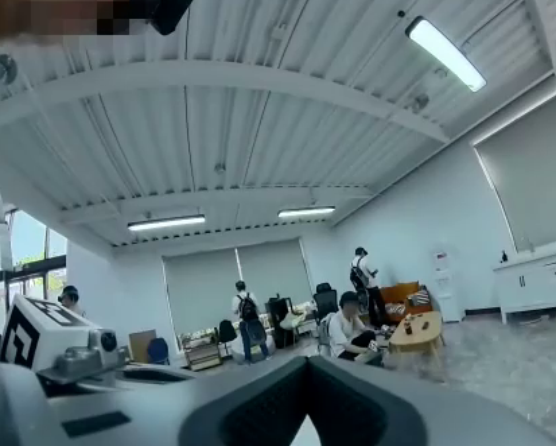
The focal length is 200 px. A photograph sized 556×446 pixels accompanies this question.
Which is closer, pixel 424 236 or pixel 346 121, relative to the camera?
pixel 346 121

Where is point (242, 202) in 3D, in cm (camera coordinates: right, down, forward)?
(-61.6, -35.9, 360.9)

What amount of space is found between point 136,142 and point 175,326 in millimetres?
3766

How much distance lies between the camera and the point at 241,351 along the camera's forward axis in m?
3.469

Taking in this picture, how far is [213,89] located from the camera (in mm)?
1669

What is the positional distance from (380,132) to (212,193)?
2.614m

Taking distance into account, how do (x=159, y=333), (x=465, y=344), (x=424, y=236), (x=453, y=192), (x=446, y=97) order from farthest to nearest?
(x=159, y=333) → (x=424, y=236) → (x=453, y=192) → (x=446, y=97) → (x=465, y=344)

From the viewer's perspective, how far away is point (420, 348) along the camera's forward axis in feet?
4.241

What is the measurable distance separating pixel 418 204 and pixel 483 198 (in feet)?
3.839

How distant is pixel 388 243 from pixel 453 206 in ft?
5.020

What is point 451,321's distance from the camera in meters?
2.235

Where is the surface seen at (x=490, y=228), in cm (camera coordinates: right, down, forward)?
(302.5, -6.1, 198.3)

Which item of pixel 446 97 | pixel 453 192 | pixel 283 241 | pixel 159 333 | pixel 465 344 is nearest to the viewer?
pixel 465 344

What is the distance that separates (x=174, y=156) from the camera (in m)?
2.321

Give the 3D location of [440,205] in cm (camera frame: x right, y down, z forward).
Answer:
(268.2, -39.3, 275.2)

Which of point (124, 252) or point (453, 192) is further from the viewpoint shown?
point (124, 252)

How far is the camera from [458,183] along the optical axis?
246.3 cm

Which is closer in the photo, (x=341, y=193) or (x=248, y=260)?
(x=341, y=193)

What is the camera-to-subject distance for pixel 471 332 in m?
1.646

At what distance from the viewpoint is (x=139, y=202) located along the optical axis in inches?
110.36

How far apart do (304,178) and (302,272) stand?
254.2cm

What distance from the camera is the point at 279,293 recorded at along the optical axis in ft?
15.278

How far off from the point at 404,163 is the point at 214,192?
10.795 ft
